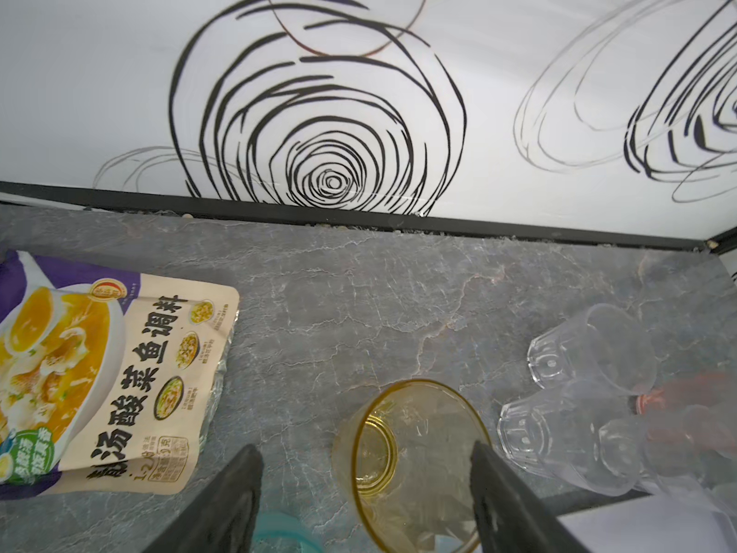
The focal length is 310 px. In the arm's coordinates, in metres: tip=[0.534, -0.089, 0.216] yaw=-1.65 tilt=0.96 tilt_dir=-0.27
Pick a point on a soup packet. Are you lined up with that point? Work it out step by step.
Soup packet: pixel (77, 355)
Spot straight below the gripper: (306, 449)
Offset right in the image ~ -0.182 m
Offset up in the image ~ 0.061 m
Image right, in the arm's axes = (cos(yaw), sin(yaw)) = (cos(-1.65), sin(-1.65)) = (-0.079, -0.997)
Image up, in the arm's axes = (-sin(yaw), cos(yaw)) = (0.997, -0.079)
Move = offset right * image right + offset up * image up = -0.182 * (-0.079, -0.997) + 0.061 * (0.997, -0.079) = (0.075, 0.177) m
Goal = tip + move = (0.534, -0.089) + (0.075, 0.177) = (0.609, 0.088) m
Distance to move = sqrt(0.075**2 + 0.177**2) = 0.192 m
Lined up (within 0.02 m)? 0.192 >= 0.02, so no
